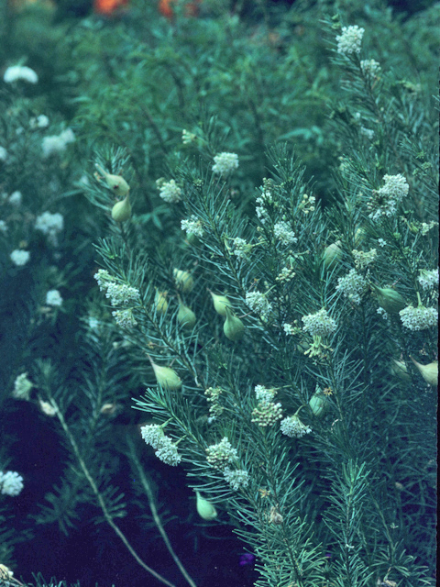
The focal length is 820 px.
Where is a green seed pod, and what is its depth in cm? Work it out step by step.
Position in the image: (233, 326)
Edges: (226, 305), (237, 339)
Size in pixels = √((237 - 226)² + (339 - 305)²) = 36 px
True size ≈ 4.4 cm
Distance = focal length × true size / size in pixels = 820 × 4.4 / 36 = 100.2 cm
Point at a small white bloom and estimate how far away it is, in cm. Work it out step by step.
Position in the image: (419, 317)
Edges: (401, 316), (437, 318)
Size in pixels = √((437 - 401)² + (318 - 316)²) = 36 px
True size ≈ 4.2 cm
Distance = focal length × true size / size in pixels = 820 × 4.2 / 36 = 95.7 cm
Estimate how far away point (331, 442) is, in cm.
103.3
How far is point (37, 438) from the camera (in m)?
1.326
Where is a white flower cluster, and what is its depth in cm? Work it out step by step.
Position in the image: (388, 196)
Edges: (371, 219), (403, 176)
Size in pixels = √((403 - 371)² + (219 - 176)²) = 54 px
True size ≈ 6.3 cm
Distance = focal length × true size / size in pixels = 820 × 6.3 / 54 = 95.7 cm
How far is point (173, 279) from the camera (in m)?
1.163
